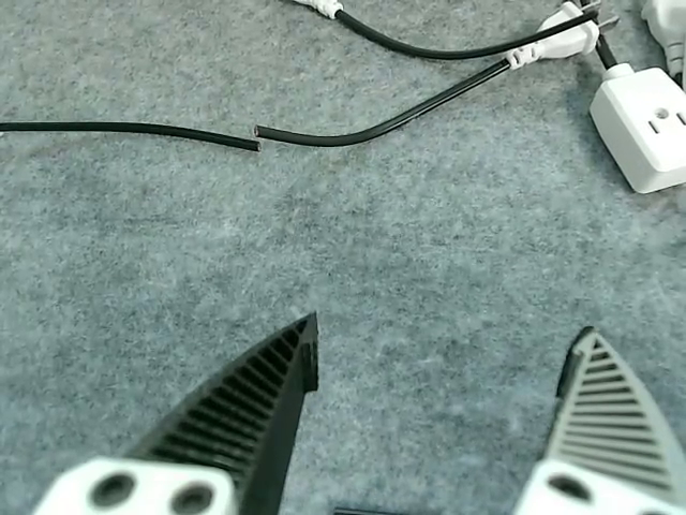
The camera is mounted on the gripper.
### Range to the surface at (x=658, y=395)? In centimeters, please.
17.4 centimeters

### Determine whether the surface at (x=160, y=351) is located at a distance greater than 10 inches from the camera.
no

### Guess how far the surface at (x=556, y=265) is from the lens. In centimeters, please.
19.3 centimeters

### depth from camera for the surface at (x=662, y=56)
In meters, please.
0.225 meters

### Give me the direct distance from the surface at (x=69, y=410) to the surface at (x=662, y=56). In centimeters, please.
30.2 centimeters

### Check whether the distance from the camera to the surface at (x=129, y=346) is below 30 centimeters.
yes

